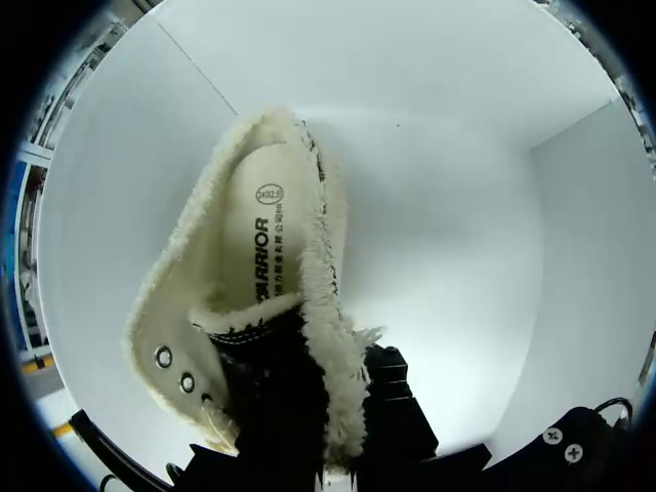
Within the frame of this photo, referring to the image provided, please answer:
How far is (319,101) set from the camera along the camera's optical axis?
0.148 metres

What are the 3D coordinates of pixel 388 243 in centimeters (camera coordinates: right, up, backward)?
(3.5, 0.7, -14.7)

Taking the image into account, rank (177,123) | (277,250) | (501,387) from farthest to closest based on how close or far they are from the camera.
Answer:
(177,123) → (501,387) → (277,250)

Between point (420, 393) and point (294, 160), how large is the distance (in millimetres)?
198

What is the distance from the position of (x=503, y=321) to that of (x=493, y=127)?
0.576ft

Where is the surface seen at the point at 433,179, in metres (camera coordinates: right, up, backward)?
(0.071, 0.056, -0.145)

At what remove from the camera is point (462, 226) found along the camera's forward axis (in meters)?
0.143

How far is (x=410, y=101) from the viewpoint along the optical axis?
13.6 centimetres

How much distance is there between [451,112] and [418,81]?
39 millimetres

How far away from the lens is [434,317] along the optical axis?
5.71 inches

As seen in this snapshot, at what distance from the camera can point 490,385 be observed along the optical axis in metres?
0.140

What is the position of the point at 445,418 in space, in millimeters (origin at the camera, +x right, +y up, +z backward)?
(103, -157, -143)

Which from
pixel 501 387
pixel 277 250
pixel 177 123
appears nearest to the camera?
pixel 277 250

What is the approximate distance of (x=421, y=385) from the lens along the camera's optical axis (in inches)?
5.72

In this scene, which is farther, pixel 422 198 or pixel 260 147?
pixel 422 198

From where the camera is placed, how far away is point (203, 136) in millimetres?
161

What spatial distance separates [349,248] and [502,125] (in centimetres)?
19.3

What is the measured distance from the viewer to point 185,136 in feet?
0.535

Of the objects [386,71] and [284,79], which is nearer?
[386,71]

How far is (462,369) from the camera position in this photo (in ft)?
0.468

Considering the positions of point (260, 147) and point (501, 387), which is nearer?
point (260, 147)

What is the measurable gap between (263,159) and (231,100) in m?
0.124

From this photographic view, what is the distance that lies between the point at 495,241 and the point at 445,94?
12.6 cm
